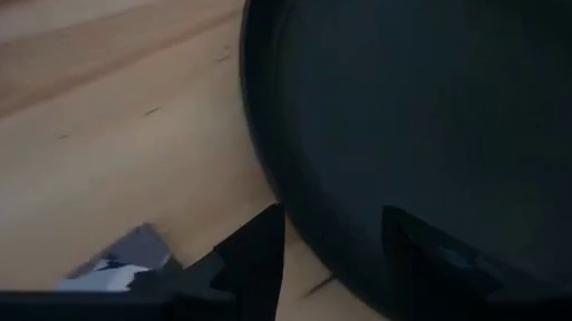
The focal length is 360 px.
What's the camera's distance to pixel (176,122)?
~167 mm
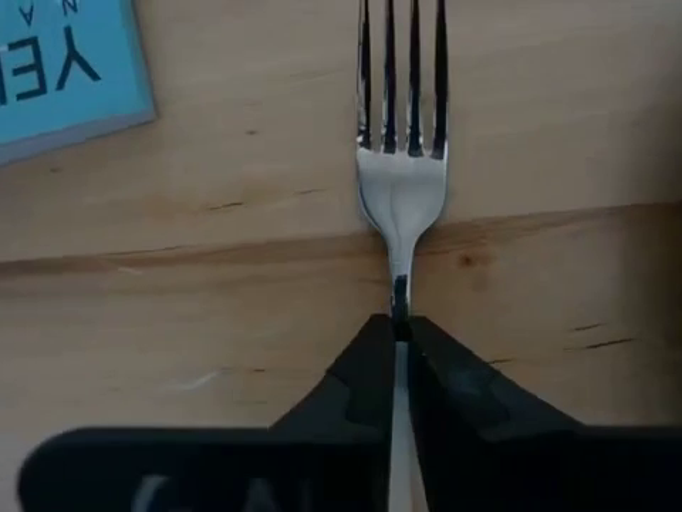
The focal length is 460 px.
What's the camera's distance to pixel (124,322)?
~112 mm
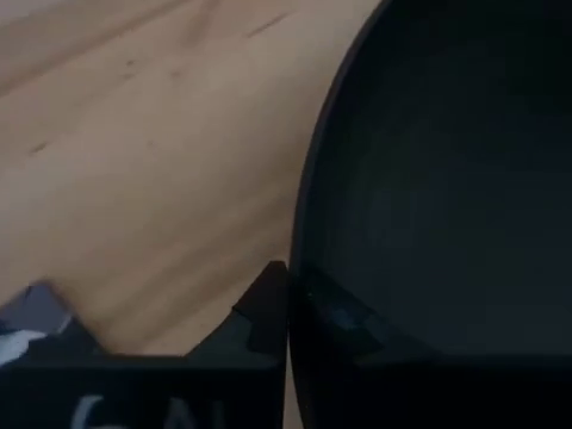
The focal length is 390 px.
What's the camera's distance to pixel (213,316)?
~141 mm
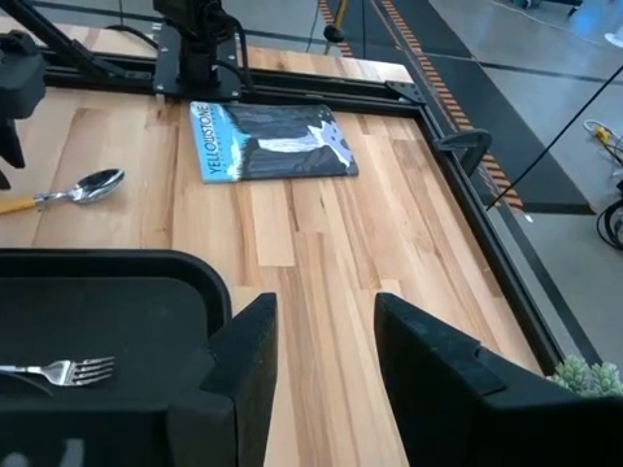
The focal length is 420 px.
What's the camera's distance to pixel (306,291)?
~455 mm
